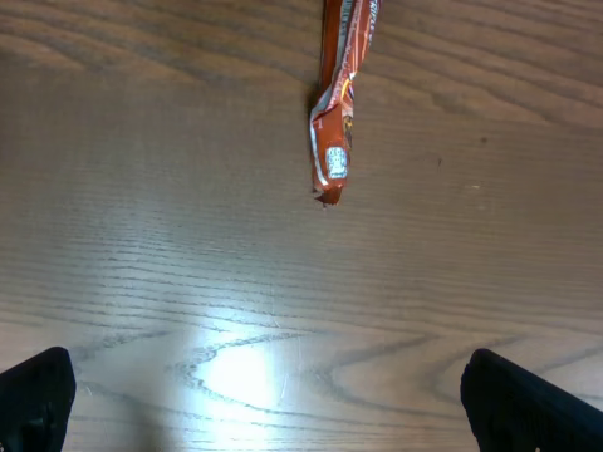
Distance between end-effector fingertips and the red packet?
18.6 cm
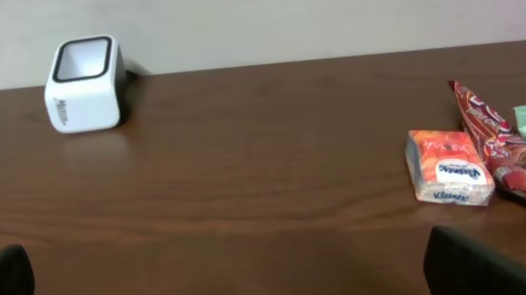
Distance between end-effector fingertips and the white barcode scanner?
44.5 cm
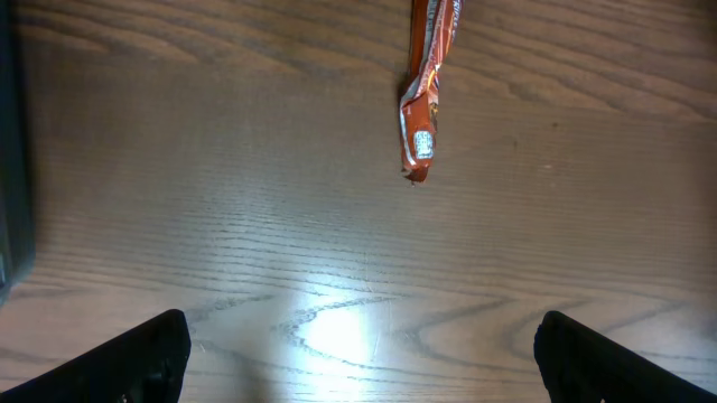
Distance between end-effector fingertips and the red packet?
18.7 cm
